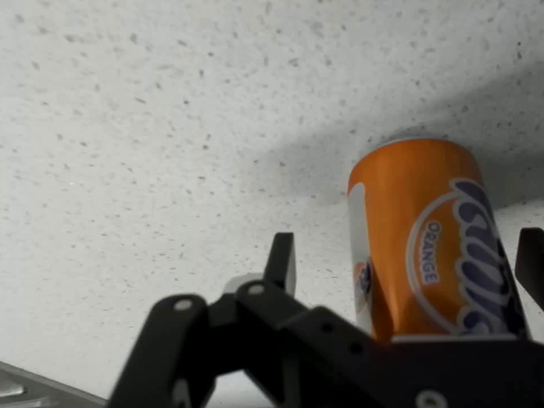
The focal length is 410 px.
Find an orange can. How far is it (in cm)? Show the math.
Position in the image: (420, 238)
Edges: (350, 245), (499, 236)
Span in pixels = √((499 - 350)² + (245 - 236)²) = 149 px
Real span ≈ 5.4 cm
Distance = focal length × real span / span in pixels = 410 × 5.4 / 149 = 14.9 cm
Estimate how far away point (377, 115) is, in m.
0.16
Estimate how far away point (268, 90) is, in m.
0.15
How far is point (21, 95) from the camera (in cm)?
15.7
